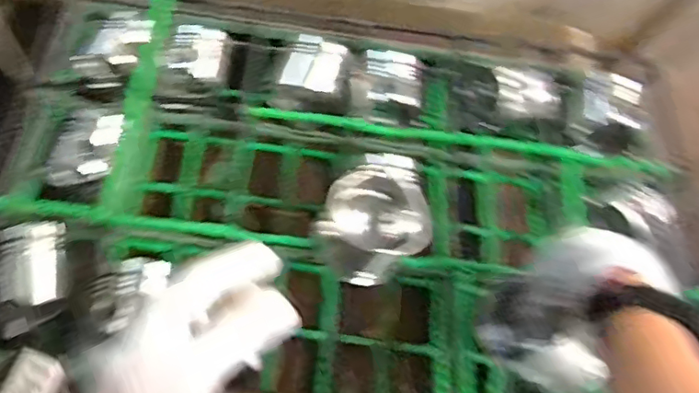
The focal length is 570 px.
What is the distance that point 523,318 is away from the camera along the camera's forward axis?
611 mm

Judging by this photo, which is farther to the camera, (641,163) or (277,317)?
(641,163)

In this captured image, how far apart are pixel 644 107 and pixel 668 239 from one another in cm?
17.0

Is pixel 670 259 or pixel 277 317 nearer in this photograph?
pixel 277 317

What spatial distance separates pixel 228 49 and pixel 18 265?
35.5cm

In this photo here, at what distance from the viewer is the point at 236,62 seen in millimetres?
729

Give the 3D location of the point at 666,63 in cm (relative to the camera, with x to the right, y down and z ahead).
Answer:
(90.8, -39.8, 175.8)

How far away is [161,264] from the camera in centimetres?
60.3

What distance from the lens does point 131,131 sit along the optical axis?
2.116ft

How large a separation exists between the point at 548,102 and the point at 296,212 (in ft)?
1.171

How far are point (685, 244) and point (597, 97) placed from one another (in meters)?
0.203

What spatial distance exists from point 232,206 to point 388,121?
0.763 feet

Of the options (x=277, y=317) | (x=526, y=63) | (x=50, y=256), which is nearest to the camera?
(x=277, y=317)

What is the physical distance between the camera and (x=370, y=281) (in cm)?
63.7

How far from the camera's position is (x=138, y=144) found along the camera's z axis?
0.655m

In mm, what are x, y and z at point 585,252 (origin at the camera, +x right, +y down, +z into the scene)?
(196, 45, 523)

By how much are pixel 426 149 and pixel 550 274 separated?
0.257 metres

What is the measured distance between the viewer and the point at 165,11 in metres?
0.705

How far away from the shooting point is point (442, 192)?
0.746 m

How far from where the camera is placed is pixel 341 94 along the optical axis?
2.329 ft

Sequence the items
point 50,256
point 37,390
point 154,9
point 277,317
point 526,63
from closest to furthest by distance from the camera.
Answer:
point 37,390 < point 277,317 < point 50,256 < point 154,9 < point 526,63

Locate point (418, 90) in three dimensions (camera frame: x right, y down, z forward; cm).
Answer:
(8.6, -13.7, 73.4)
